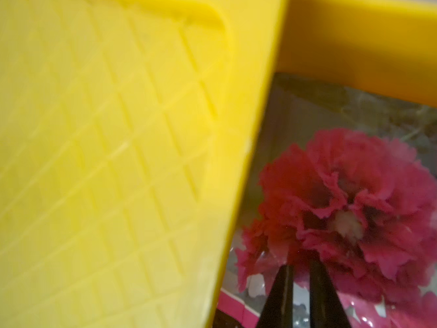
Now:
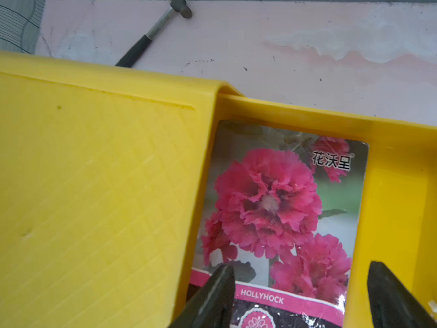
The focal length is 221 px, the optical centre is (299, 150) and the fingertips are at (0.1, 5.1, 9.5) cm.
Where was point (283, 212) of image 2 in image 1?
[369, 244]
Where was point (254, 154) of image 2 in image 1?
[328, 137]
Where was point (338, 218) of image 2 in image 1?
out of view
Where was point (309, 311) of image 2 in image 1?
out of view
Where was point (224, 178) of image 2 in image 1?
[275, 171]
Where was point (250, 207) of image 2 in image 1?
[313, 224]
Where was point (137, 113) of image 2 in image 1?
[97, 36]
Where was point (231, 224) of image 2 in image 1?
[282, 245]
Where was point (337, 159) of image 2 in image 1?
out of view
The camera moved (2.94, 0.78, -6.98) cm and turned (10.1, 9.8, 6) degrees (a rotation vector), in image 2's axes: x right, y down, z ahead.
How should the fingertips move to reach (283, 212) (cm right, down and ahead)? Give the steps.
Same point in image 1: (369, 244)
Lens distortion: small
With the camera's turn undone = (369, 244) rotated by (-10.1, -9.8, -6) degrees = (345, 282)
Disparity in y = 282 - 212 = 70 px
Pixels from centre = 282 - 150 = 132 px
Depth = (focal length * move down - pixels from centre * move ahead) / disparity = (221 * 0.78 - 132 * (-6.98)) / 70 = (172.38 - (-921.36)) / 70 = 1093.74 / 70 = 15.6 cm
Right of the camera ≈ -1.1 cm
Down from the camera ≈ 4.1 cm
Offset = (right, down, depth) - fingertips = (-1.1, 4.1, 15.6) - (0.1, 5.1, 9.5) = (-1.2, -1.0, 6.1) cm
Between the fingers? no
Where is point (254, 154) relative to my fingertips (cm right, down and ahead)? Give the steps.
Same point in image 1: (328, 137)
Lens distortion: small
With the camera's turn undone = (328, 137) rotated by (-10.1, -9.8, -6) degrees = (291, 175)
Disparity in x = 291 - 254 = 37 px
Pixels from centre = 291 - 299 = -8 px
Depth = (focal length * move right - pixels from centre * move ahead) / disparity = (221 * 2.94 - (-8) * (-6.98)) / 37 = (649.74 - 55.84) / 37 = 593.9 / 37 = 16.1 cm
Right of the camera = (x - centre x) * depth / focal length = (254 - 299) * 16.1 / 221 = -3.3 cm
Down from the camera = (y - centre y) * depth / focal length = (154 - 150) * 16.1 / 221 = 0.3 cm
Offset = (right, down, depth) - fingertips = (-3.3, 0.3, 16.1) - (0.1, 5.1, 9.5) = (-3.4, -4.8, 6.6) cm
Between the fingers? no
